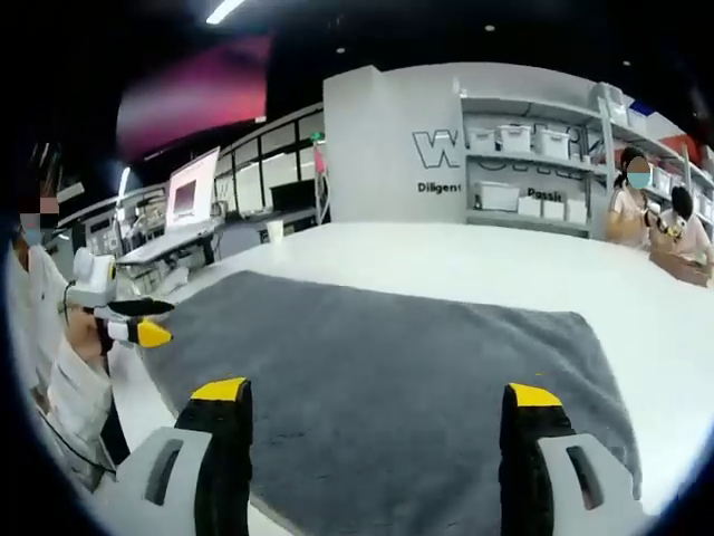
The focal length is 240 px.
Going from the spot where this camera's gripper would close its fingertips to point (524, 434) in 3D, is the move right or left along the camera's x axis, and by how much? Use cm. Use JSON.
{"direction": "right", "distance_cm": 4.7}

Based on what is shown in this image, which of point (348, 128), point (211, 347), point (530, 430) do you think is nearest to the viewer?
point (530, 430)

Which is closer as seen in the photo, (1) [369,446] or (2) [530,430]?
(2) [530,430]

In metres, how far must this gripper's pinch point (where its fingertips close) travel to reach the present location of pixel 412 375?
0.096

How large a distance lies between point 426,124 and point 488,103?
0.845 metres

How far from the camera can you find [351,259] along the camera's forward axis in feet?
1.933

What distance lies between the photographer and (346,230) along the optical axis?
1.027 m

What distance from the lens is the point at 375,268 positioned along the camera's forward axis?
1.683 ft

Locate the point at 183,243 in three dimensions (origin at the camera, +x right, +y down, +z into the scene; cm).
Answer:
(-49.5, -9.1, 47.8)

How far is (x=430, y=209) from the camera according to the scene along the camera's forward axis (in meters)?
2.649

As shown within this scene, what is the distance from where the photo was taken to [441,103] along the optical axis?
2.091m

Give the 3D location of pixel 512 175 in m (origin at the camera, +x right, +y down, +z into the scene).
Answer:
(1.578, -1.133, 2.094)

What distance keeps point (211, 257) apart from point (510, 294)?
90.8 centimetres

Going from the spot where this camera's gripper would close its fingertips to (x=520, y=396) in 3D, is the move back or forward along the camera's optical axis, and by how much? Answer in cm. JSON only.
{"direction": "back", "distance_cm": 4.6}

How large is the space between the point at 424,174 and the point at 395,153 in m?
0.441

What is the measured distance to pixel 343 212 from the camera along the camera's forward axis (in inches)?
119.88

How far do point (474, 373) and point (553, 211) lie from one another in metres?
2.430

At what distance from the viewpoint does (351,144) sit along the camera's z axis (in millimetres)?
2631

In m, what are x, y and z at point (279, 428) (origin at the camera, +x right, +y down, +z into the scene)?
(-0.075, 0.124, 0.156)

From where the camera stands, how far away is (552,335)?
22.6 cm

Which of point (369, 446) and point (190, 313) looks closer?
point (369, 446)

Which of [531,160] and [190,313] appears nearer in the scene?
[190,313]

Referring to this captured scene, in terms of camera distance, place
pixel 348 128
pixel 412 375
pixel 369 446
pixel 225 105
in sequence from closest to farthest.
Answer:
pixel 369 446, pixel 412 375, pixel 225 105, pixel 348 128

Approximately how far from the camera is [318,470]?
122 millimetres

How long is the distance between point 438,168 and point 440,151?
205 mm

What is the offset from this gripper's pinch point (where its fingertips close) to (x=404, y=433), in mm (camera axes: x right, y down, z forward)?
(15, 63, 23)

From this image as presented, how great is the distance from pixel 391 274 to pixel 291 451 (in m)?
0.383
